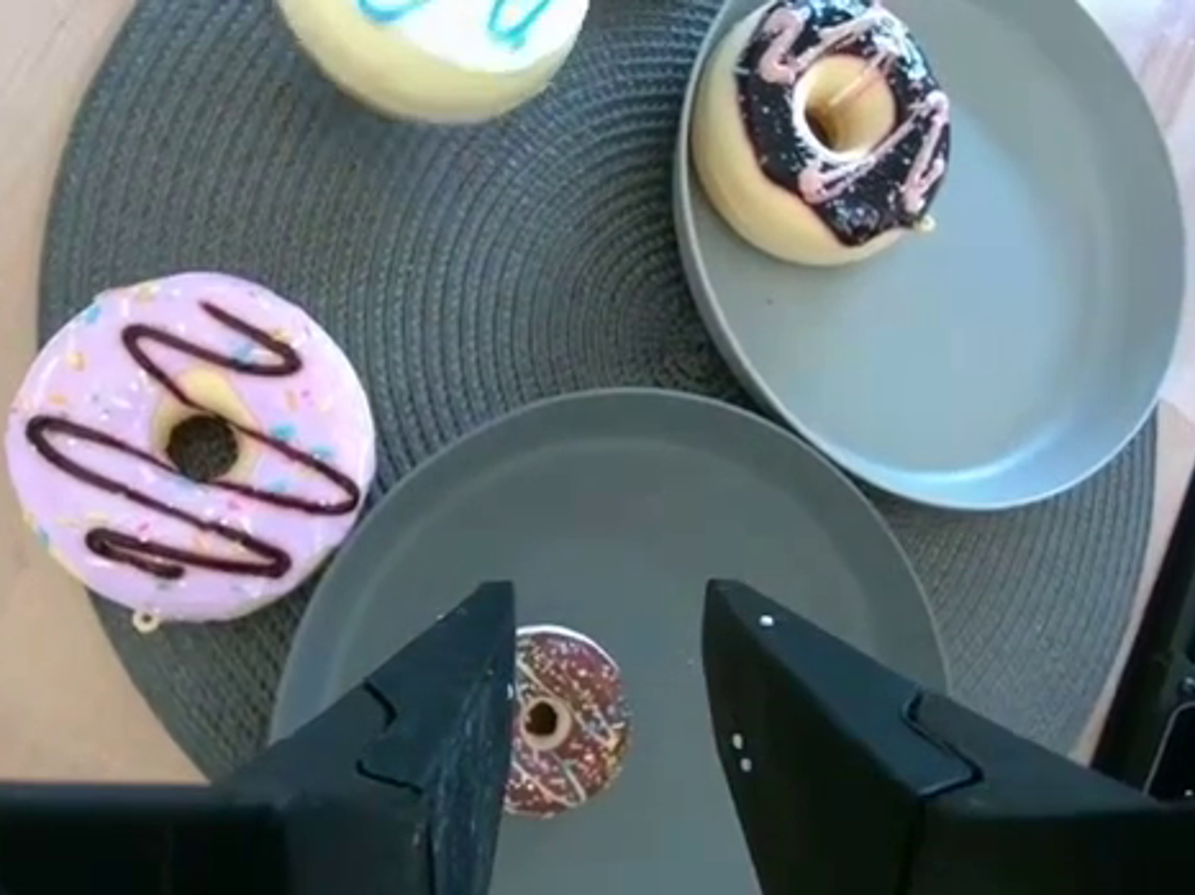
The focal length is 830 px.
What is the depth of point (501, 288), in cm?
24.4
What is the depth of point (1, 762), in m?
0.201
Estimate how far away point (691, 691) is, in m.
0.246
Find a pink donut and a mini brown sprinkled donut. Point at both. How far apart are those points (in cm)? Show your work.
Pink donut: pixel (188, 350), depth ≈ 19.2 cm
Mini brown sprinkled donut: pixel (570, 729), depth ≈ 21.7 cm
Offset in the image plane ≈ 13.2 cm
Depth offset = 21.7 − 19.2 = 2.5 cm
Total distance = √(offset in the image plane² + depth offset²) = √(13.2² + 2.5²) = 13.4 cm
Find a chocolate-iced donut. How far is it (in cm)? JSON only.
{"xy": [821, 106], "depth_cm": 25.5}
